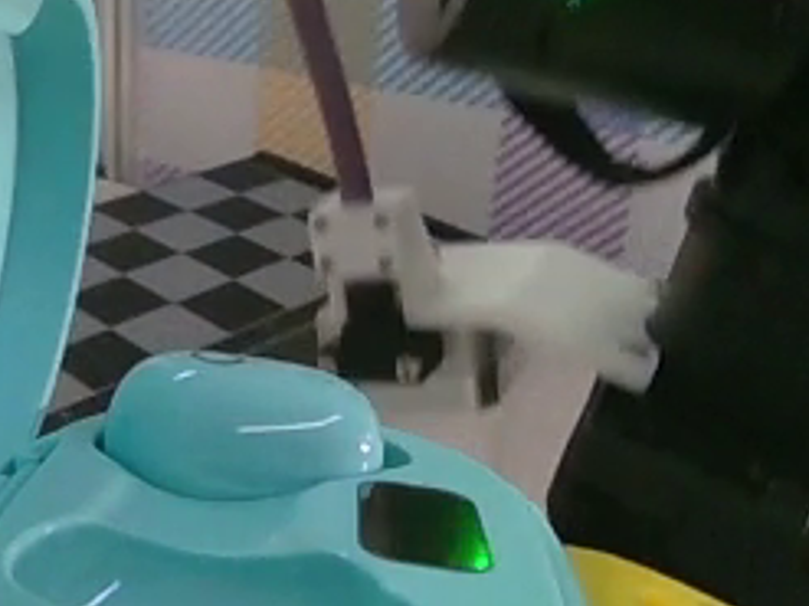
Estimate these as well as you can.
1. Length of the light blue earbud (longest side) in m? A rough figure will do.
0.02
2. How far does the camera sit from the light blue earbud in m? A rough figure will do.
0.08
